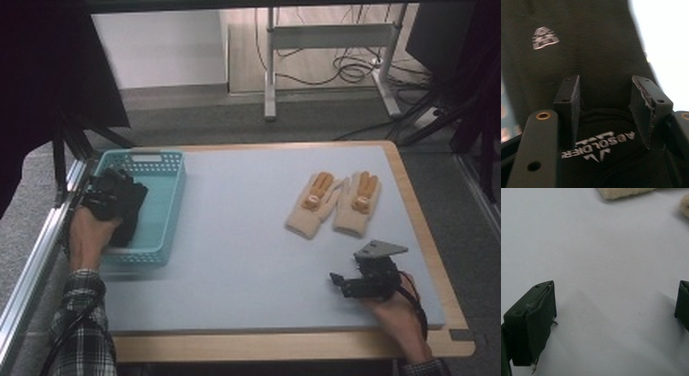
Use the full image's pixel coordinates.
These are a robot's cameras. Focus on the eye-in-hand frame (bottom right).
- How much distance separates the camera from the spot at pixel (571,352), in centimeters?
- Approx. 9.8 centimeters.
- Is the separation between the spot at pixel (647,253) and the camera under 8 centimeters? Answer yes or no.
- No.
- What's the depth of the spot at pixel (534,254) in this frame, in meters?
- Approx. 0.132 meters.
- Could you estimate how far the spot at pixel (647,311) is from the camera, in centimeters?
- Approx. 10.7 centimeters.
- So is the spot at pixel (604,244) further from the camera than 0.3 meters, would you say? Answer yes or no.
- No.
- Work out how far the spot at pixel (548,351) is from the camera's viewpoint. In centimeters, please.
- Approx. 9.9 centimeters.
